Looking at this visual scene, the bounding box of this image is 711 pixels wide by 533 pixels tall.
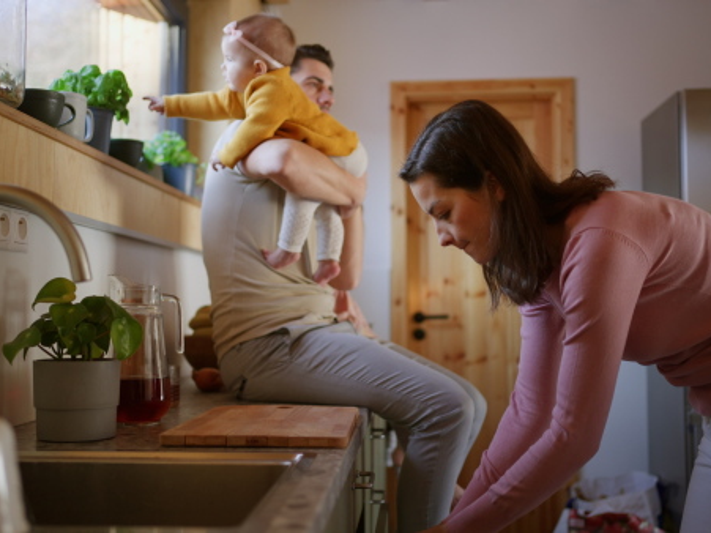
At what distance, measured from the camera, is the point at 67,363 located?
1.23m

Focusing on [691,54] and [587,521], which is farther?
[691,54]

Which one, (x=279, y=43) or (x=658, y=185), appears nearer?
(x=279, y=43)

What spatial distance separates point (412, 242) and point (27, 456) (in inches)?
119

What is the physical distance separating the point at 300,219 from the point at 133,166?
502mm

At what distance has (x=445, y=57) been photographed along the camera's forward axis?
3.99m

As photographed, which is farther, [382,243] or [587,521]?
[382,243]

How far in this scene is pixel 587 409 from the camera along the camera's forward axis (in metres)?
1.16

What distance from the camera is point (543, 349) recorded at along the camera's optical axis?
1.52m

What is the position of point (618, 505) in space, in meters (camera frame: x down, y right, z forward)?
(0.91, 1.00, 3.41)

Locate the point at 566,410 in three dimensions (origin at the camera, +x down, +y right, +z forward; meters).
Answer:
(0.19, 0.28, 1.17)

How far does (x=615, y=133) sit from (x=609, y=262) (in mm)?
2919

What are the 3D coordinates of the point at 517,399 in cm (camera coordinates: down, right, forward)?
(23, 28, 153)

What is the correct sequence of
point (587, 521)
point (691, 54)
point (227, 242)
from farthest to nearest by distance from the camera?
1. point (691, 54)
2. point (587, 521)
3. point (227, 242)

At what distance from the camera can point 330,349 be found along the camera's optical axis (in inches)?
69.6

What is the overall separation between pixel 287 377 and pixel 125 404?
417 mm

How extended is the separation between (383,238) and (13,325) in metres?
2.64

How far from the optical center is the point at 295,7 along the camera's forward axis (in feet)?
13.3

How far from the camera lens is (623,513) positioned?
3.24 metres

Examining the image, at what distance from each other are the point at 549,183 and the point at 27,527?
37.7 inches

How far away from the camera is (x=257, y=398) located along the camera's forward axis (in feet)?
5.95

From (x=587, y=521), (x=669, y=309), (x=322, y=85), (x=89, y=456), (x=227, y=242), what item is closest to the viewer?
(x=89, y=456)

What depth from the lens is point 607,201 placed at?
1280 millimetres
